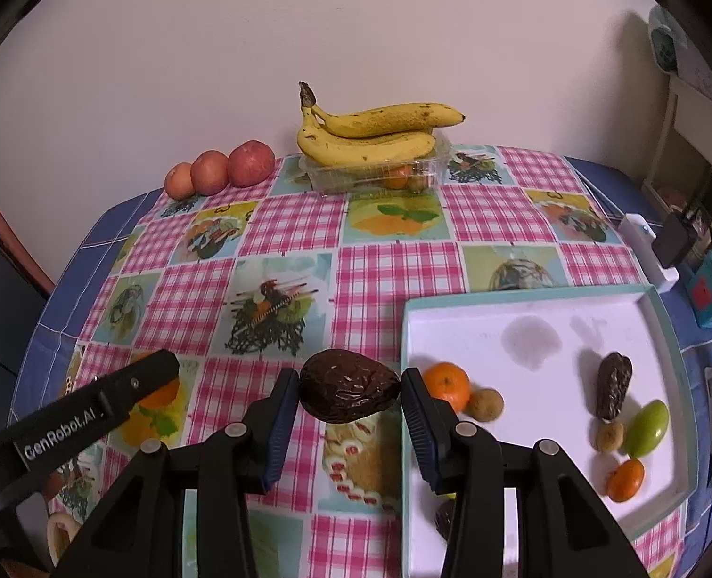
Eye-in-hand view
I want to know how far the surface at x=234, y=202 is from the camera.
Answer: Depth: 0.394 m.
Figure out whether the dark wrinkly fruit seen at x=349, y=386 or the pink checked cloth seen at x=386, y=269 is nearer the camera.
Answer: Should be the dark wrinkly fruit.
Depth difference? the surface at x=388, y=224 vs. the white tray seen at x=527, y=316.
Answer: Looks like 0.083 m.
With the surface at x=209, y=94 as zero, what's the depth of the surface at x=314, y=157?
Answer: About -0.059 m.
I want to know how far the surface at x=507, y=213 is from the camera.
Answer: 0.296 m.
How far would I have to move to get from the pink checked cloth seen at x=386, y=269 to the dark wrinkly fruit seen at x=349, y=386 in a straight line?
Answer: 0.172 m
